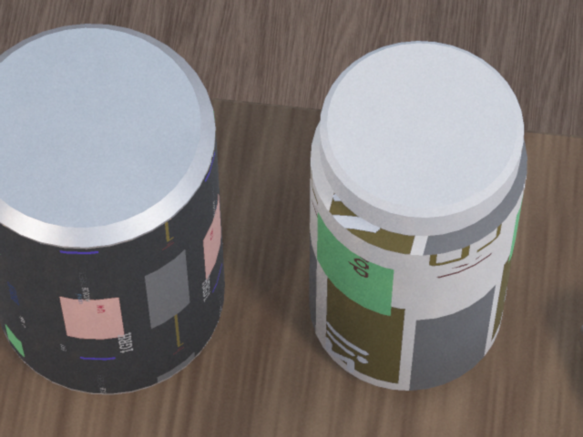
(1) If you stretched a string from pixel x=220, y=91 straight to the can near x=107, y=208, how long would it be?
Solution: roughly 0.918 m
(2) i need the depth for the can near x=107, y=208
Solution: roughly 0.677 m
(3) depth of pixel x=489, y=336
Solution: roughly 0.760 m
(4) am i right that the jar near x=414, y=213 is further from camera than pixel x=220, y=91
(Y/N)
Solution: N
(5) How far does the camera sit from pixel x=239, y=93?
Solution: roughly 1.591 m
